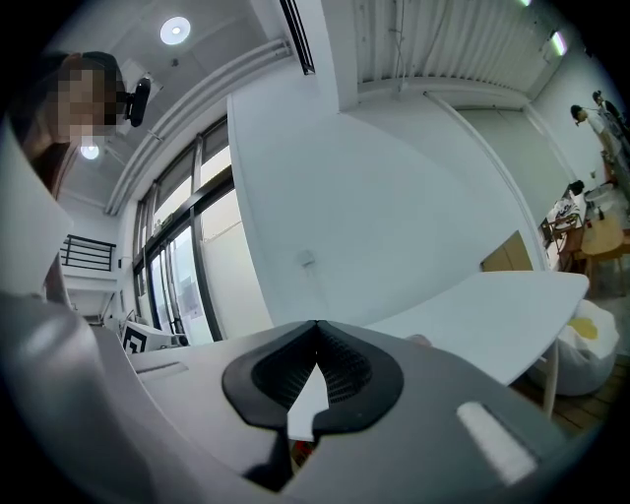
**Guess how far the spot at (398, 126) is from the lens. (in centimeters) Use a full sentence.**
Looking through the camera, the spot at (398, 126) is about 96.6 centimeters away.

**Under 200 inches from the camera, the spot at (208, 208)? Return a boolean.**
true

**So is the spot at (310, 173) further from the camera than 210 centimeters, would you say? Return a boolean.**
false

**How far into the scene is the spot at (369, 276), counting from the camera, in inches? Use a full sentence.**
Measured from the camera, the spot at (369, 276) is 33.1 inches away.

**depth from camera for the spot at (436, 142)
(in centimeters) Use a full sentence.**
The spot at (436, 142) sits 87.3 centimeters from the camera.

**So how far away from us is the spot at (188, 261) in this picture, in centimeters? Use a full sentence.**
The spot at (188, 261) lies at roughly 156.3 centimeters from the camera.

